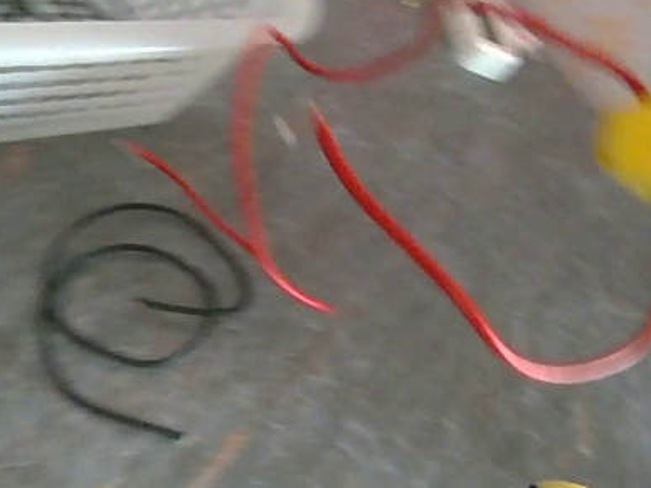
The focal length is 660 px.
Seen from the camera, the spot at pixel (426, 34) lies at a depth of 58.3 centimeters.
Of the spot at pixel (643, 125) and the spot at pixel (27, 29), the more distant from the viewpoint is the spot at pixel (27, 29).
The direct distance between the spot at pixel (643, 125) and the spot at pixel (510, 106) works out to 43.4 centimeters.
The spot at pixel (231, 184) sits 37.3 centimeters from the camera.
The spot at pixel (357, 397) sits 33.7 centimeters from the camera.
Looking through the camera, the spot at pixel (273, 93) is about 43.4 centimeters away.
